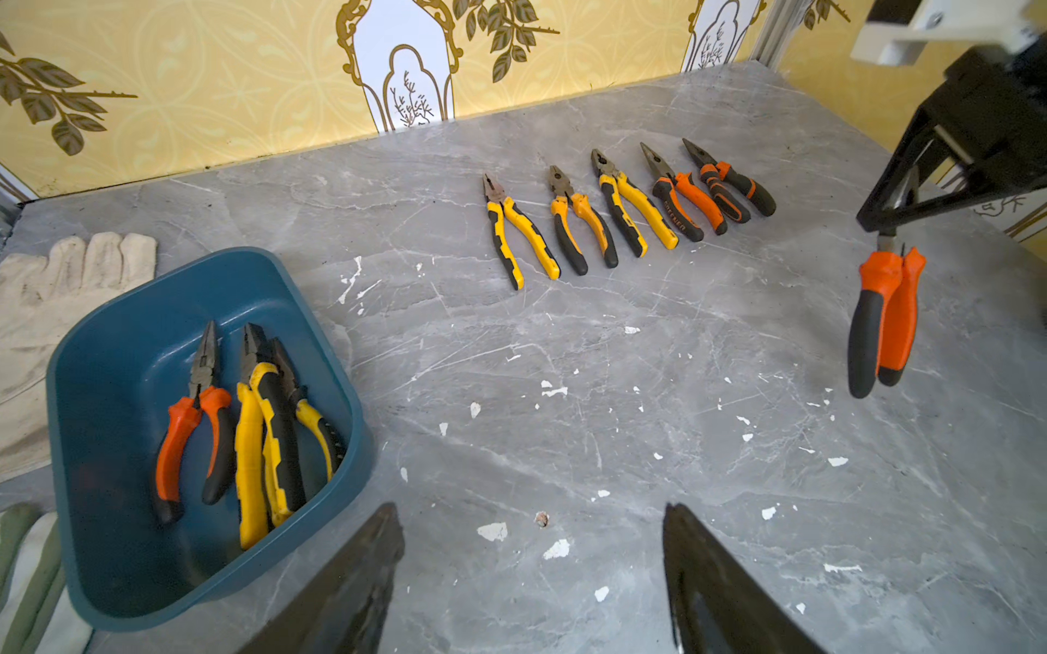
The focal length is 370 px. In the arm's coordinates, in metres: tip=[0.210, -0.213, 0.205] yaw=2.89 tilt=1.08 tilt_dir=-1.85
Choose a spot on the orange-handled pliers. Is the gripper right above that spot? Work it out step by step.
Orange-handled pliers: pixel (885, 312)
Where the gripper would land: (517, 565)
Error right in the picture: about 0.262 m
Error up in the picture: about 0.138 m
Picture right, in the arm's axes = (cos(yaw), sin(yaw)) = (cos(2.89), sin(2.89)) = (-0.969, 0.249)
Picture up, in the arm's axes = (-sin(yaw), cos(yaw)) = (-0.249, -0.969)
Move = error right * picture right + error up * picture up = 0.262 * (-0.969, 0.249) + 0.138 * (-0.249, -0.969) = (-0.288, -0.068) m
Goal = tip + move = (0.210, -0.213) + (-0.288, -0.068) = (-0.078, -0.281) m
Distance to move = sqrt((-0.288)^2 + (-0.068)^2) = 0.296 m
Lined up (within 0.02 m)? 0.296 >= 0.02, so no
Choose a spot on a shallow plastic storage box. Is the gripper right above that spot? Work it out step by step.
Shallow plastic storage box: pixel (143, 570)
Where the gripper would land: (517, 565)
Error right in the picture: about -0.236 m
Error up in the picture: about -0.003 m
Picture right, in the arm's axes = (cos(yaw), sin(yaw)) = (cos(2.89), sin(2.89)) = (-0.969, 0.249)
Picture up, in the arm's axes = (-sin(yaw), cos(yaw)) = (-0.249, -0.969)
Move = error right * picture right + error up * picture up = -0.236 * (-0.969, 0.249) + (-0.003) * (-0.249, -0.969) = (0.229, -0.056) m
Goal = tip + move = (0.210, -0.213) + (0.229, -0.056) = (0.439, -0.269) m
Distance to move = sqrt(0.229^2 + (-0.056)^2) = 0.236 m
Lined up (within 0.02 m)? 0.236 >= 0.02, so no
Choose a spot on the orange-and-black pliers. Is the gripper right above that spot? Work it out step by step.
Orange-and-black pliers: pixel (209, 400)
Where the gripper would land: (517, 565)
Error right in the picture: about -0.249 m
Error up in the picture: about 0.104 m
Picture right, in the arm's axes = (cos(yaw), sin(yaw)) = (cos(2.89), sin(2.89)) = (-0.969, 0.249)
Picture up, in the arm's axes = (-sin(yaw), cos(yaw)) = (-0.249, -0.969)
Move = error right * picture right + error up * picture up = -0.249 * (-0.969, 0.249) + 0.104 * (-0.249, -0.969) = (0.215, -0.163) m
Goal = tip + move = (0.210, -0.213) + (0.215, -0.163) = (0.425, -0.376) m
Distance to move = sqrt(0.215^2 + (-0.163)^2) = 0.270 m
Lined up (within 0.02 m)? 0.270 >= 0.02, so no
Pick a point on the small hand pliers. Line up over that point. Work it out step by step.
Small hand pliers: pixel (569, 198)
Where the gripper would land: (517, 565)
Error right in the picture: about 0.059 m
Error up in the picture: about 0.350 m
Picture right, in the arm's axes = (cos(yaw), sin(yaw)) = (cos(2.89), sin(2.89)) = (-0.969, 0.249)
Picture up, in the arm's axes = (-sin(yaw), cos(yaw)) = (-0.249, -0.969)
Move = error right * picture right + error up * picture up = 0.059 * (-0.969, 0.249) + 0.350 * (-0.249, -0.969) = (-0.144, -0.324) m
Goal = tip + move = (0.210, -0.213) + (-0.144, -0.324) = (0.066, -0.537) m
Distance to move = sqrt((-0.144)^2 + (-0.324)^2) = 0.355 m
Lined up already (within 0.02 m)? 0.355 >= 0.02, so no
